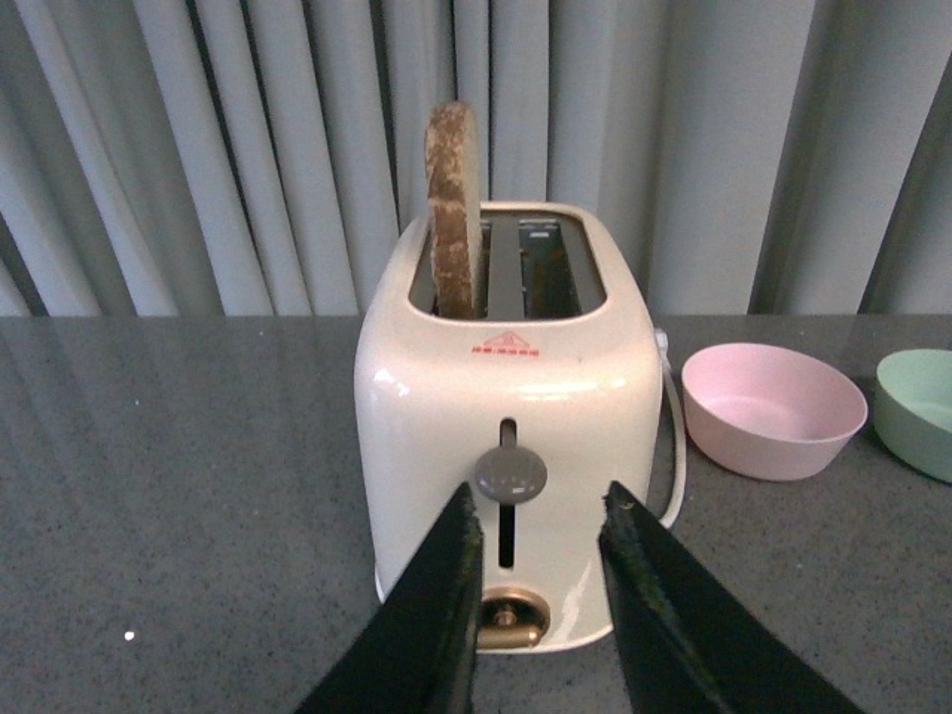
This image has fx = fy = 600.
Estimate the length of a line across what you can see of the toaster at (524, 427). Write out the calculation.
Actual span ~ 11.5 cm
Opposite edges: (359, 427), (656, 427)
Apparent span = 656 - 359 = 297 px
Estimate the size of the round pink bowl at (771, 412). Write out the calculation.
Actual span ~ 11.0 cm
Opposite edges: (686, 412), (866, 412)
Apparent span = 866 - 686 = 180 px
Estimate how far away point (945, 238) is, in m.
0.544
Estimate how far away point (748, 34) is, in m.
0.454
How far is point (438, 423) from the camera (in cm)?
21.1
